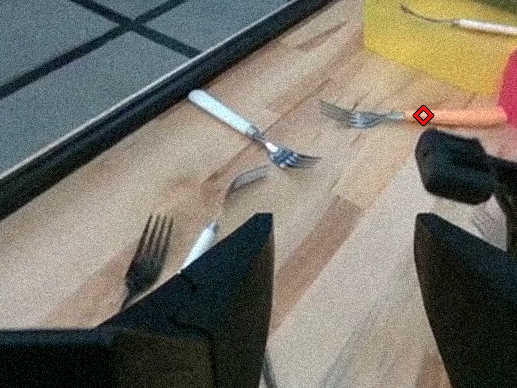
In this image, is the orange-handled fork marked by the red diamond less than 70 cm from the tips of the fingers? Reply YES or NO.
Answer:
YES
